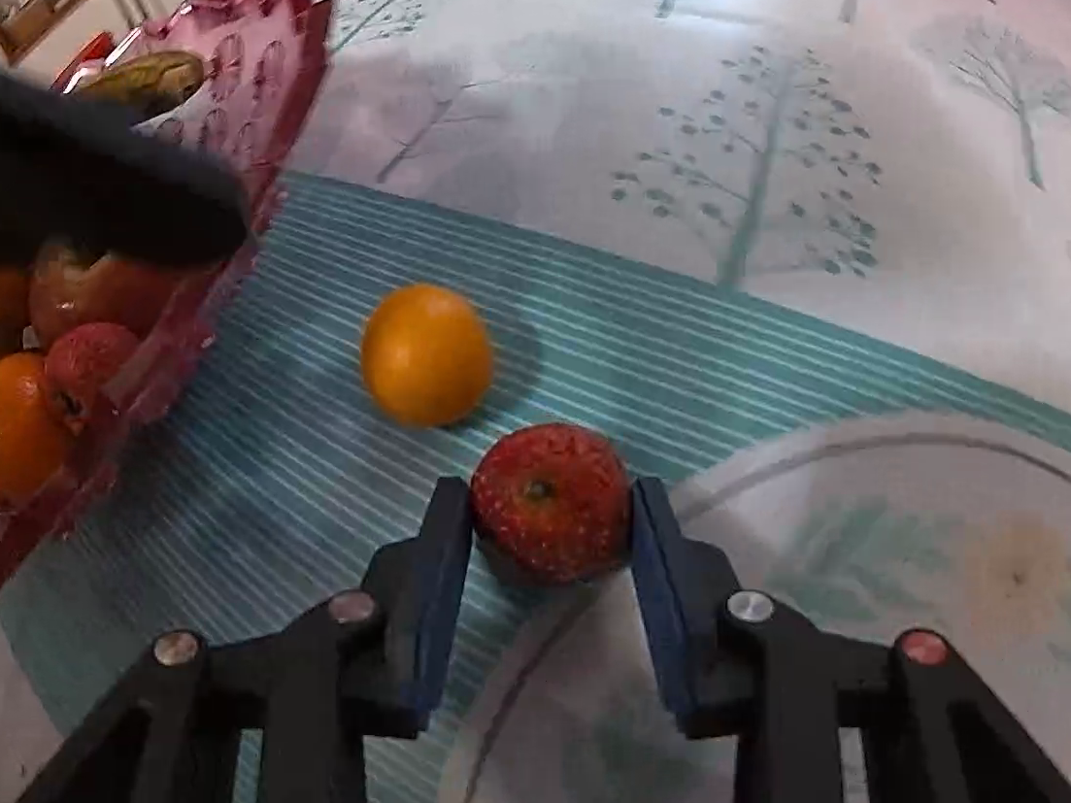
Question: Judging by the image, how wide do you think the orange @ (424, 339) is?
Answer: Around 0.031 metres, I'd say.

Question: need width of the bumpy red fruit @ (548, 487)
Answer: Around 0.030 metres across.

